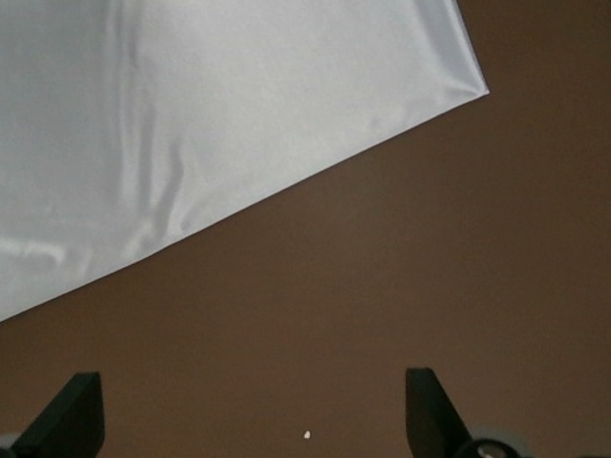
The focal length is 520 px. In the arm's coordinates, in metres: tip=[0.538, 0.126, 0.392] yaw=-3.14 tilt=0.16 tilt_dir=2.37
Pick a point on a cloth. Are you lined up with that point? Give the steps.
Cloth: pixel (95, 77)
Where the gripper would land: (232, 162)
Offset right in the picture ~ -0.135 m
Offset up in the picture ~ 0.091 m
Picture right, in the arm's axes = (cos(yaw), sin(yaw)) = (cos(-3.14), sin(-3.14)) = (-1.000, -0.002)
Picture up, in the arm's axes = (-sin(yaw), cos(yaw)) = (0.002, -1.000)
Move = offset right * picture right + offset up * picture up = -0.135 * (-1.000, -0.002) + 0.091 * (0.002, -1.000) = (0.135, -0.091) m
Goal = tip + move = (0.538, 0.126) + (0.135, -0.091) = (0.673, 0.035) m
Length of the move = sqrt(0.135**2 + (-0.091)**2) = 0.163 m
Lined up (within 0.02 m)? 0.163 >= 0.02, so no
